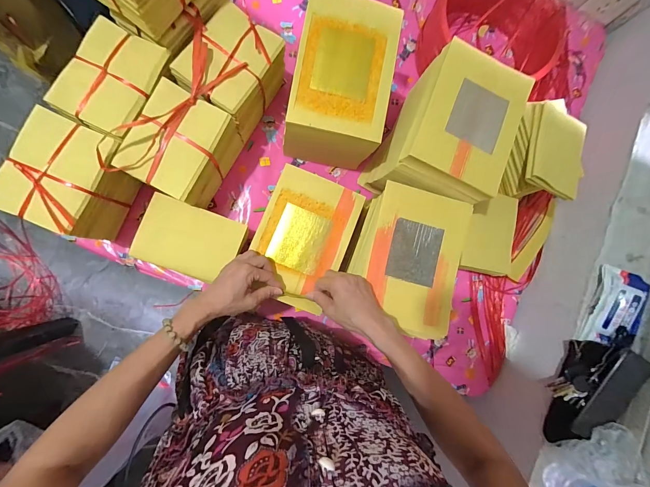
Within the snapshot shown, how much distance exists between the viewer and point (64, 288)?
3.899ft

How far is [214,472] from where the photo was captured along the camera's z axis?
0.675ft

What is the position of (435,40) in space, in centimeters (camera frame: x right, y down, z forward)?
(23.1, -42.4, 62.3)

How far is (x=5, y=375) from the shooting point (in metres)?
1.261

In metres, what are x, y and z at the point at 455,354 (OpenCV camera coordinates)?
(0.287, 0.245, 0.652)

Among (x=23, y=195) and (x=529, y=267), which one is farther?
(x=529, y=267)

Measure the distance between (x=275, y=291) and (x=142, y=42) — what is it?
454 mm

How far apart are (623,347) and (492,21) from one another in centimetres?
74.6

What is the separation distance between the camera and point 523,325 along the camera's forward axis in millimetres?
653

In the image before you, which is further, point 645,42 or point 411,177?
point 645,42

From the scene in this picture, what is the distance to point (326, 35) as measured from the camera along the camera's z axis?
0.481 m

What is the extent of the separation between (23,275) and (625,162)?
1922mm

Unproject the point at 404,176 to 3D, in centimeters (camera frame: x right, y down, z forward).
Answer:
(14.0, -11.8, 52.4)

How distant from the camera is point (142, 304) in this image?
1260 millimetres

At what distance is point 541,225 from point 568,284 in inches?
6.29

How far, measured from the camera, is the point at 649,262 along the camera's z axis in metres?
0.577

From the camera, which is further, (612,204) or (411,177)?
(612,204)

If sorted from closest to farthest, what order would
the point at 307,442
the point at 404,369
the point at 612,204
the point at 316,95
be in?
1. the point at 307,442
2. the point at 404,369
3. the point at 316,95
4. the point at 612,204

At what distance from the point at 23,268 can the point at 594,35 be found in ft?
6.699

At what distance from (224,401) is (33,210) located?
41.1cm

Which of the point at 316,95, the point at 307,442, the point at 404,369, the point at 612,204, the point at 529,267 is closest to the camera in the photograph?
the point at 307,442

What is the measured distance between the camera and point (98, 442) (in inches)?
12.15

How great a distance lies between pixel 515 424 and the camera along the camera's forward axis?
26.88 inches
